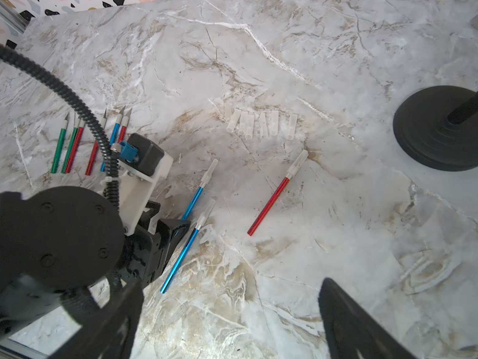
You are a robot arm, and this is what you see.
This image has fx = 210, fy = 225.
To reach the capped red knife near (x=273, y=200), the hand has to go right.
The capped red knife near (x=273, y=200) is at a depth of 298 millimetres.
